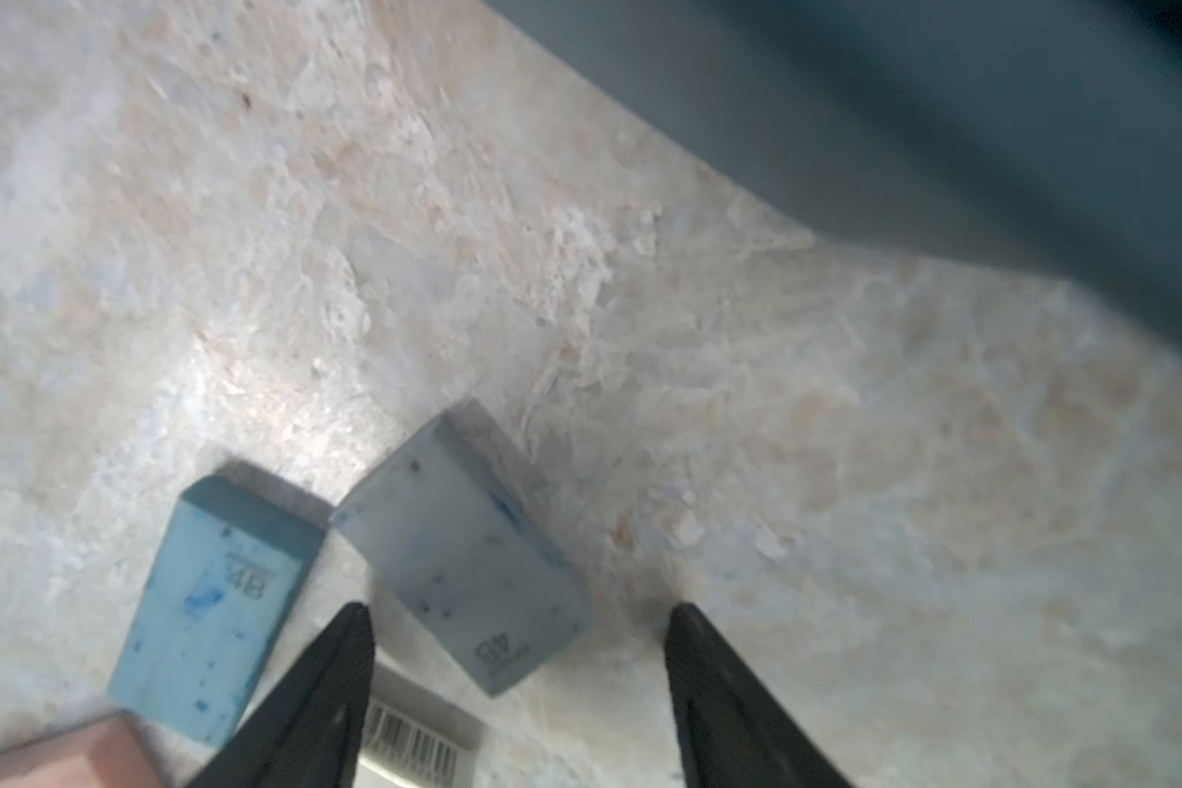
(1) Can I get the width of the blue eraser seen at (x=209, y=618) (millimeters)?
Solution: around 25 millimeters
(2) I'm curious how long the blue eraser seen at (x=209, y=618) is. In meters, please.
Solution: around 0.047 meters
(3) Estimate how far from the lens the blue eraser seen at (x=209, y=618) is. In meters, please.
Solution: around 0.090 meters
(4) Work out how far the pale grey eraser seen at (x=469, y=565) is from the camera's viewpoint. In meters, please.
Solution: around 0.086 meters
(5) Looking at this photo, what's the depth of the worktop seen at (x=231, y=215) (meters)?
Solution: around 0.085 meters
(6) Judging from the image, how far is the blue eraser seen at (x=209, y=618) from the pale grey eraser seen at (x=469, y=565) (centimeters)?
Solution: around 4.9 centimeters
